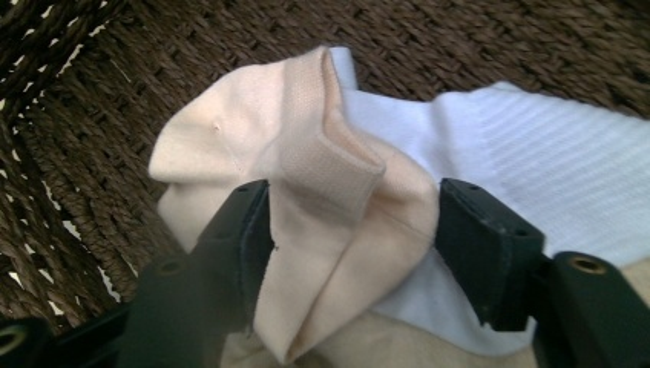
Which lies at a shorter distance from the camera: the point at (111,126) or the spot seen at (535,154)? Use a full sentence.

Depth-wise, of the point at (111,126) and the spot seen at (535,154), the nearer is the spot seen at (535,154).

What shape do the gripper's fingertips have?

The fingertips are blocky and angular, with slightly rounded corners.

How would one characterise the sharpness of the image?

Somewhat soft and slightly blurry.

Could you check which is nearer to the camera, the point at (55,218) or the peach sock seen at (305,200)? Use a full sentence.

Between the point at (55,218) and the peach sock seen at (305,200), the lens is nearest to the peach sock seen at (305,200).

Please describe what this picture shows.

A dark two-fingered gripper is positioned around a crumpled peach fabric item, with white and beige fabric beside and beneath it, over a brown woven surface.

